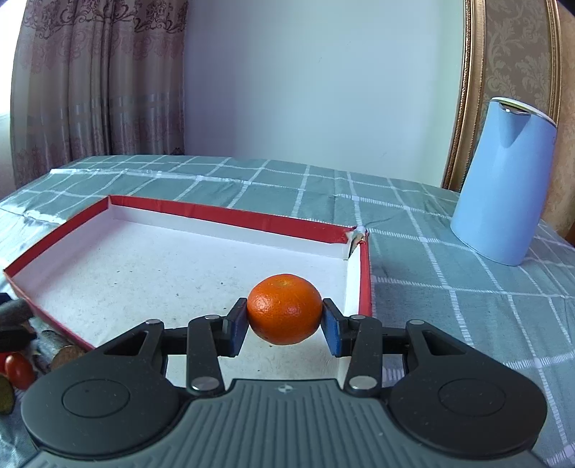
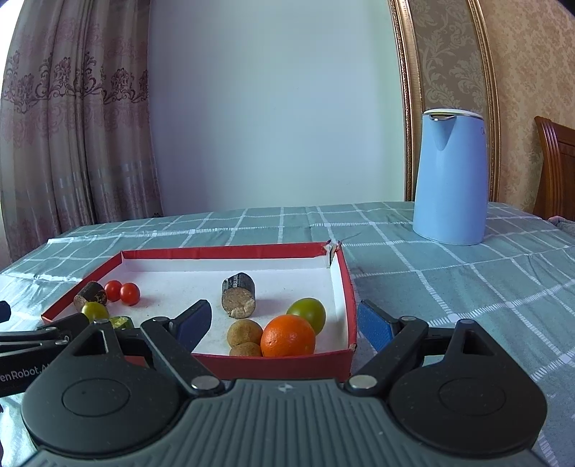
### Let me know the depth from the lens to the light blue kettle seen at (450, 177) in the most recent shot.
Its depth is about 37.3 cm.

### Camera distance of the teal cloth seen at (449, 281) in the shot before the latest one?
Roughly 25.3 cm from the viewpoint.

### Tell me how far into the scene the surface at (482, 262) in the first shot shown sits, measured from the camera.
Roughly 29.2 cm.

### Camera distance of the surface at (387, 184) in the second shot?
Around 102.6 cm.

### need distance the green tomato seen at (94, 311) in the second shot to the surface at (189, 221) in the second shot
roughly 40.2 cm

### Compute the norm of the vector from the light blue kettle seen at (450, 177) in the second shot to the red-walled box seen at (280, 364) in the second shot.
Best guess: 39.0 cm.

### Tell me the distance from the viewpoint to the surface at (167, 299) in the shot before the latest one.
About 20.6 cm from the camera.

